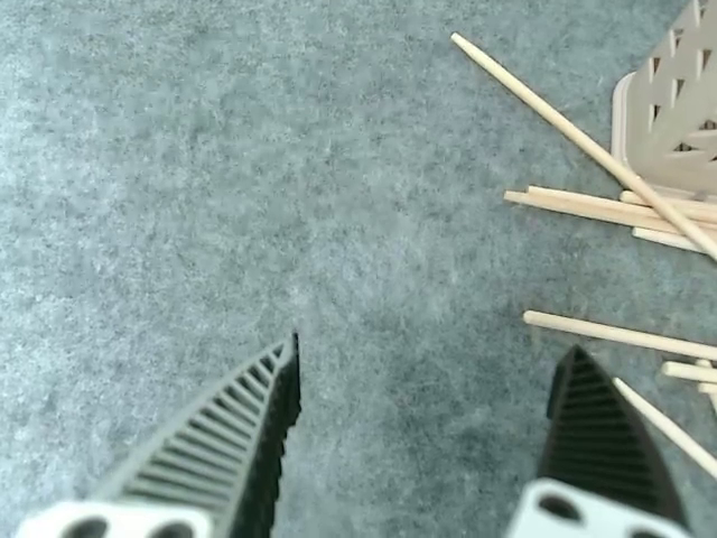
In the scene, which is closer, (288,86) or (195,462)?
(195,462)

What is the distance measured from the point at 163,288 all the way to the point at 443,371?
107mm

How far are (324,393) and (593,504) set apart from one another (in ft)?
0.391

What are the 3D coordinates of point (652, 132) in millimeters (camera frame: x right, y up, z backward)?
(118, 53, -198)

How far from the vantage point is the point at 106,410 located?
176 mm

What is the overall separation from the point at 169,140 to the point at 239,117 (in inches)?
1.12

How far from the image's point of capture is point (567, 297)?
7.86 inches

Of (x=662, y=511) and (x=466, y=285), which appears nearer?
(x=662, y=511)

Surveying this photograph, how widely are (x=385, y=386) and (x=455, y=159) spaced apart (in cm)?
9.6

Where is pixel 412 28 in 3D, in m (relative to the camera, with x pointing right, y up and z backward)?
(0.028, 0.106, -0.225)

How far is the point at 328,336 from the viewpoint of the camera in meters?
0.187

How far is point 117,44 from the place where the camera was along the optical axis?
0.205 meters

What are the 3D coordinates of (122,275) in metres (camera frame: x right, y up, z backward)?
(-0.082, -0.002, -0.186)

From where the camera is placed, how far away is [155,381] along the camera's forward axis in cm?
17.8

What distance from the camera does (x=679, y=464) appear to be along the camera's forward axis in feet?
0.605

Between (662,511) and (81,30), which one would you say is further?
(81,30)

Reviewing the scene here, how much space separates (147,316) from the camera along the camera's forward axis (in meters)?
0.183

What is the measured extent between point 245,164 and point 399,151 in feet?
0.205

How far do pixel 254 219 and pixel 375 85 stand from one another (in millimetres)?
79

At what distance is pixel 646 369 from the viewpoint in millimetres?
194

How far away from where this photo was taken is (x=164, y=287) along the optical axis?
18.6 centimetres
